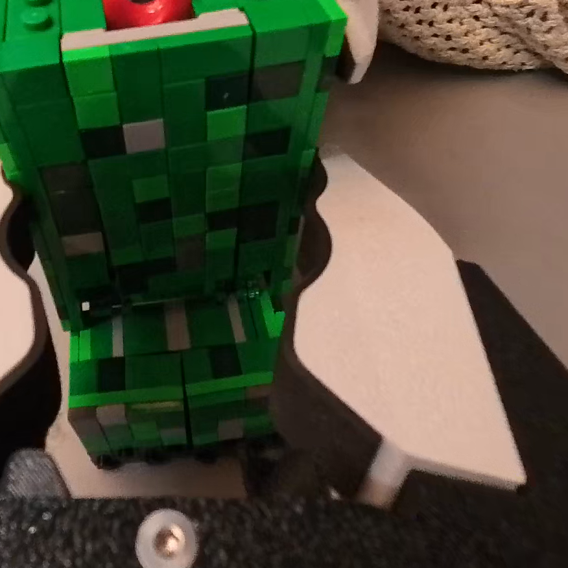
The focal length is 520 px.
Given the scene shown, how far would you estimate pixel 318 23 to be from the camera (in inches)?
3.29

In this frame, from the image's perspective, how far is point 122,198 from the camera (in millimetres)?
103

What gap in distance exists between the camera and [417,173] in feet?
0.875

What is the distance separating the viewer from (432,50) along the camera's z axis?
28.6cm

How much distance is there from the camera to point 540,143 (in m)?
0.285

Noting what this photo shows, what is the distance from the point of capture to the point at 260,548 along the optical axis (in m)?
0.056

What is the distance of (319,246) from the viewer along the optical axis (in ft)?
0.332

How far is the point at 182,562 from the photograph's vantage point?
56 millimetres
